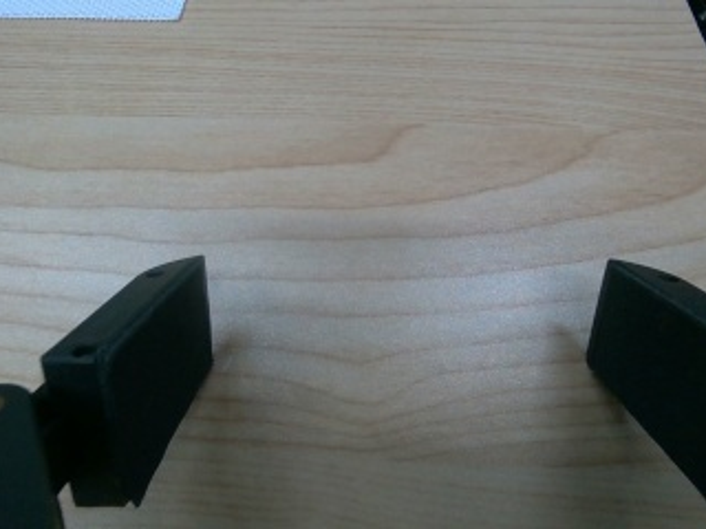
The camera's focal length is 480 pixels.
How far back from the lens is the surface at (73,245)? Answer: 4.7 inches, roughly.
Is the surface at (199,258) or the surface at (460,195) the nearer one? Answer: The surface at (199,258).
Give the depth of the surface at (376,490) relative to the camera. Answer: Roughly 3.8 inches.
